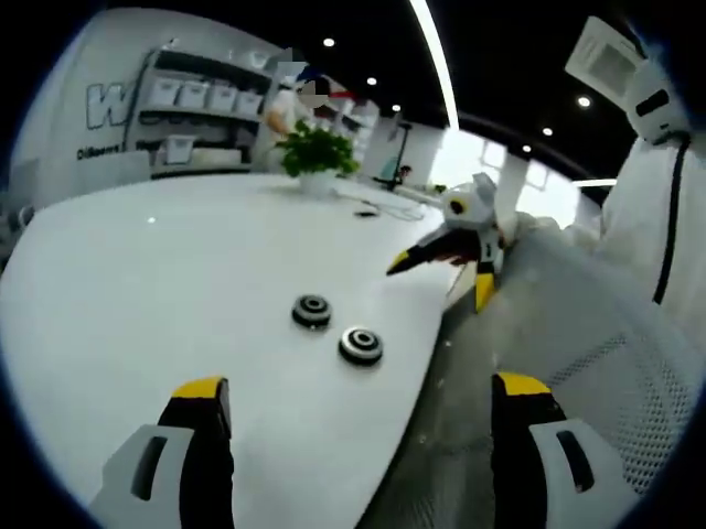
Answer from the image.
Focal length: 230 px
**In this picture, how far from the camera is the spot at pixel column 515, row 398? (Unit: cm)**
approximately 6.8 cm

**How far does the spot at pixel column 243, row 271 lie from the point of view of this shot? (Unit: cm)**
approximately 29.9 cm

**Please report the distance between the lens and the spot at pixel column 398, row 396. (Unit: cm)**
approximately 18.6 cm

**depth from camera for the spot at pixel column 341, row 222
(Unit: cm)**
approximately 65.7 cm

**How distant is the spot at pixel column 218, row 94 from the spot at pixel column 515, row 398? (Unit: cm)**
approximately 253.6 cm

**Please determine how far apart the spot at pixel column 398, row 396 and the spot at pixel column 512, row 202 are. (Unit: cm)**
approximately 523.9 cm

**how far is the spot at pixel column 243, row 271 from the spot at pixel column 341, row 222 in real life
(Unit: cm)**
approximately 40.1 cm

